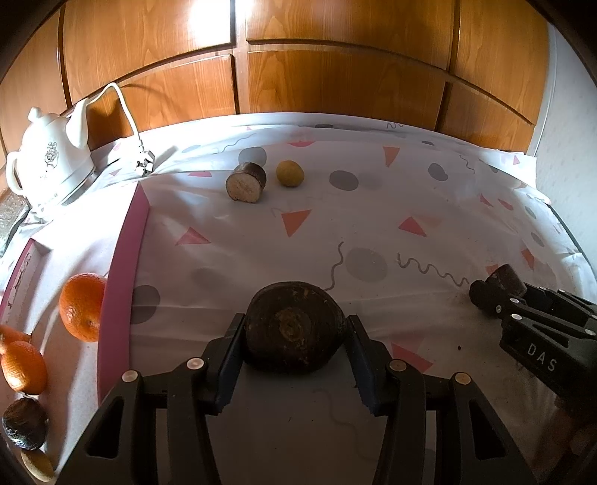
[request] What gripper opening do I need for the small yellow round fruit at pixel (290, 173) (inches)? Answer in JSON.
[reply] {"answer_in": 1.1}
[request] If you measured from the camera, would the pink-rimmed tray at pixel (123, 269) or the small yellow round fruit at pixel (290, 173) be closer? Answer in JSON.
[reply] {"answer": "pink-rimmed tray"}
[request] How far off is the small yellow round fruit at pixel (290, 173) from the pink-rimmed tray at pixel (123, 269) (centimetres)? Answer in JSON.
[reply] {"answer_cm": 16.5}
